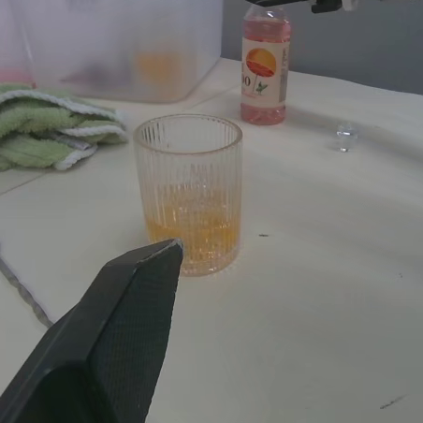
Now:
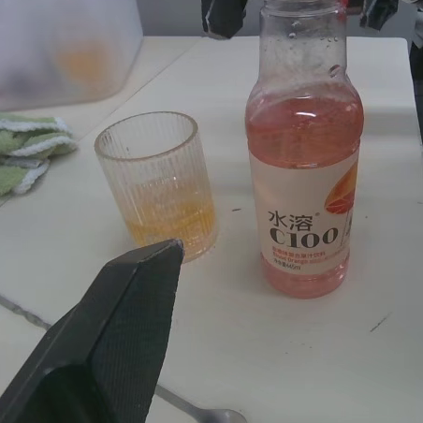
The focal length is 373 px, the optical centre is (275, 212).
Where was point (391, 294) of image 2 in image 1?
[413, 371]
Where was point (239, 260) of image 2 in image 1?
[251, 289]
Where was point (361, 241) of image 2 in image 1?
[391, 302]
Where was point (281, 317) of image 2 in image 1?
[280, 364]
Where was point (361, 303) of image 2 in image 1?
[376, 372]
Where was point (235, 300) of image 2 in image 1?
[235, 331]
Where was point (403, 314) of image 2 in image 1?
out of view
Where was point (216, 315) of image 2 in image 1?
[210, 342]
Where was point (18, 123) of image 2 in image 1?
[78, 104]
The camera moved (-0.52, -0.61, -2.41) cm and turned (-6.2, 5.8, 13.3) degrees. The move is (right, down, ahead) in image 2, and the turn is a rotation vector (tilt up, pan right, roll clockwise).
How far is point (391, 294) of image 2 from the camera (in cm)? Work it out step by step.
Same point in image 1: (413, 371)
Lens distortion: small
Corrected for the turn = (413, 371) rotated by (6.2, -5.8, -13.3) degrees = (394, 292)
Disparity in x = 394 - 391 = 3 px, too small to triangulate
Estimated depth: about 24.7 cm
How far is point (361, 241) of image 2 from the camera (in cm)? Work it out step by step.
Same point in image 1: (391, 302)
Lens distortion: small
Corrected for the turn = (391, 302) rotated by (6.2, -5.8, -13.3) degrees = (362, 235)
Disparity in y = 235 - 241 = -6 px, too small to triangulate
Estimated depth: about 28.5 cm
